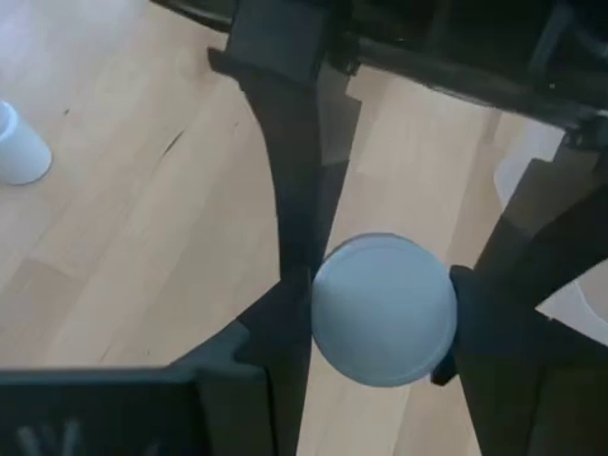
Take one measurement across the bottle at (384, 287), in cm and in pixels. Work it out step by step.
Physical size ≈ 3.9 cm
Opposite edges: (384, 233), (384, 386)
Size in the image = 386 - 233 = 153 px
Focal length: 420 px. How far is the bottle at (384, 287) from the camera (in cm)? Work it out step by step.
Distance = focal length × physical size / size in the image = 420 × 3.9 / 153 = 10.7 cm
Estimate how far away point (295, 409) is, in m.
0.087
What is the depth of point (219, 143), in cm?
34.1
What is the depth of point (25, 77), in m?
0.337
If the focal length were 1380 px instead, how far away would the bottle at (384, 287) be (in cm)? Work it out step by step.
Distance = focal length × physical size / size in the image = 1380 × 3.9 / 153 = 35.2 cm
